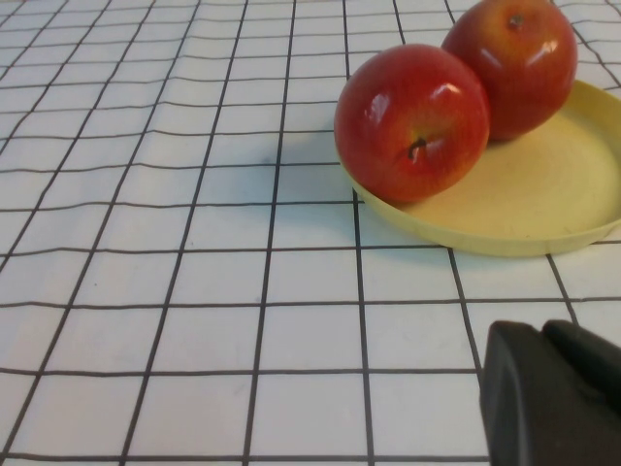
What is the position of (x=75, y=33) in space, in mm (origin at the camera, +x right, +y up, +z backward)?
(-220, 197, -561)

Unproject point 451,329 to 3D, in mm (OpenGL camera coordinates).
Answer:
(67, -41, -271)

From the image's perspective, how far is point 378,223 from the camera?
0.330 meters

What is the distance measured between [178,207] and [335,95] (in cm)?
16.0

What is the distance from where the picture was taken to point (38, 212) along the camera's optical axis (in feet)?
1.175

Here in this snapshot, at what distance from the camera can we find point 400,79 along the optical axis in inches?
11.38

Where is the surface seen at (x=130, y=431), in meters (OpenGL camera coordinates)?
(-0.073, -0.079, -0.243)

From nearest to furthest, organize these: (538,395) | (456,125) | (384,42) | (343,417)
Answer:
(538,395) → (343,417) → (456,125) → (384,42)

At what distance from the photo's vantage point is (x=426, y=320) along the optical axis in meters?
0.276

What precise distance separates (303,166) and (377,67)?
3.77 inches

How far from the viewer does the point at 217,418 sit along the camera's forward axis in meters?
0.245

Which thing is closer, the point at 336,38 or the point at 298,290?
the point at 298,290

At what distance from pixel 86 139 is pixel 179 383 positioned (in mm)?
229

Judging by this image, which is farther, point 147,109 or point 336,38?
point 336,38

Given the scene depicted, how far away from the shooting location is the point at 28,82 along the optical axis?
1.603 feet

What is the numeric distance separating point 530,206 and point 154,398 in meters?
0.222

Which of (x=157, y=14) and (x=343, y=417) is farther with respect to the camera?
(x=157, y=14)

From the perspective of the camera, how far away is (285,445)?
234mm

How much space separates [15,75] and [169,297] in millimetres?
319

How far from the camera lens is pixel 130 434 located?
242 millimetres

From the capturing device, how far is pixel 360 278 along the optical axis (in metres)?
0.299

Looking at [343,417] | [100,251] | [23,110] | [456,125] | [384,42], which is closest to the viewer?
[343,417]

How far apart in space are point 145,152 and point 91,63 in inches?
6.46
